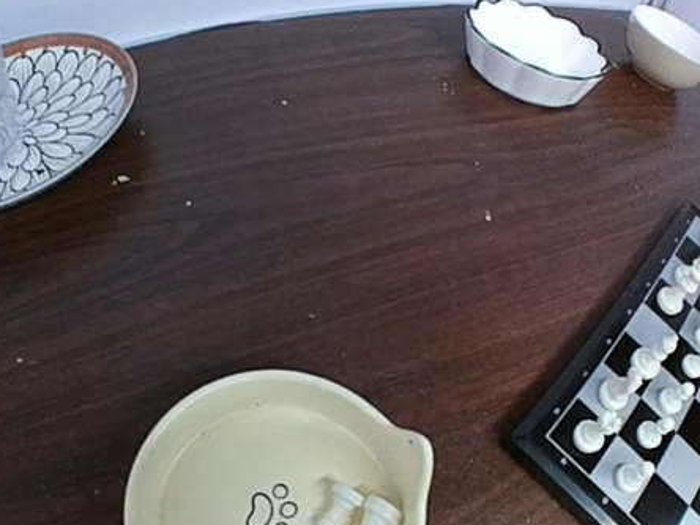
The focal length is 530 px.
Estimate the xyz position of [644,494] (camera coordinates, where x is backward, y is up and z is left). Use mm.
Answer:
(-235, -121, -159)

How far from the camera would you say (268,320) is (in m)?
0.290

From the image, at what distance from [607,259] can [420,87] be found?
211 millimetres

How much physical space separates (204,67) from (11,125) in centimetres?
17.0

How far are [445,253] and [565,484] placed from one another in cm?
16.0

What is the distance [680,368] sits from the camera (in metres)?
0.284

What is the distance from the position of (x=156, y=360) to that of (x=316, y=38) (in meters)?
0.336

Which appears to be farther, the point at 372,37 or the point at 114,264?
the point at 372,37

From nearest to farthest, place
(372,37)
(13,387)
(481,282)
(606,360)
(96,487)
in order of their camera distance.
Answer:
(96,487), (13,387), (606,360), (481,282), (372,37)

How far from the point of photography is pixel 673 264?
335 mm

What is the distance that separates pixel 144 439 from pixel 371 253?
171mm

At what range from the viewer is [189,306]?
0.289 m

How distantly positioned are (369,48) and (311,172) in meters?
0.179

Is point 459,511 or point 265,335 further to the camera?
point 265,335

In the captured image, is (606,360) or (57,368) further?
(606,360)

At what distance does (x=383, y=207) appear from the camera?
34.9 cm

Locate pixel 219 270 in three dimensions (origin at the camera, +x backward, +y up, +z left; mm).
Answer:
(-306, -4, 76)

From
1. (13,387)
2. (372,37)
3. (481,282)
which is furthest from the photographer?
(372,37)

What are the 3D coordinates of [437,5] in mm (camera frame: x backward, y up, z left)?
(-542, 288, -96)

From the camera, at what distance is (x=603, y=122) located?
1.484 ft

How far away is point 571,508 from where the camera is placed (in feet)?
0.788

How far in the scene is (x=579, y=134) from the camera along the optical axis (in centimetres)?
43.3

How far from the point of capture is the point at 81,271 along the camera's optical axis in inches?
11.56
